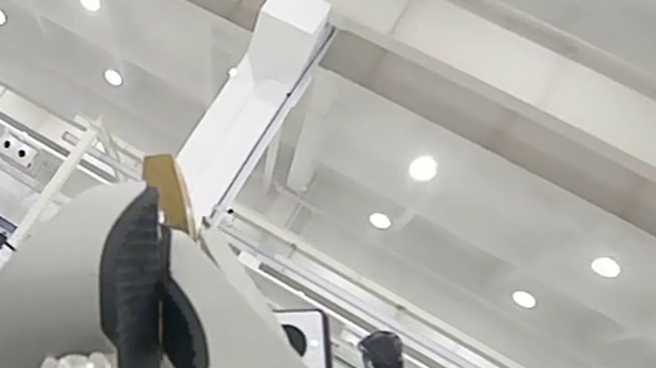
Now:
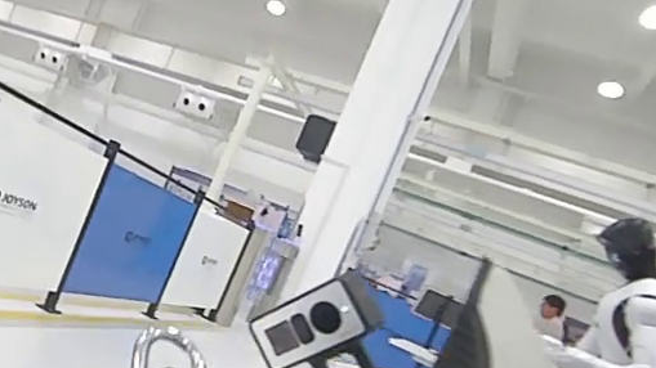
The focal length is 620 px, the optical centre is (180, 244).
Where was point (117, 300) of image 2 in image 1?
out of view
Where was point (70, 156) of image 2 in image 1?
out of view
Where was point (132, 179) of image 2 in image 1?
out of view
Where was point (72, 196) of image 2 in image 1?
out of view
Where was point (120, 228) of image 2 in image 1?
out of view
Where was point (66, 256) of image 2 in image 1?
out of view
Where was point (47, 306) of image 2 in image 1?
out of view
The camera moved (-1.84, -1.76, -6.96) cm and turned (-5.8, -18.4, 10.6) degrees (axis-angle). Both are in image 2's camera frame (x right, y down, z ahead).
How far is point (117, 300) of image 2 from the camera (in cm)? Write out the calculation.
Same point in image 1: out of view, so can't triangulate
Estimated depth: about 477.4 cm
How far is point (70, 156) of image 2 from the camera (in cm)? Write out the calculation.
Same point in image 1: out of view, so can't triangulate
Estimated depth: about 358.5 cm
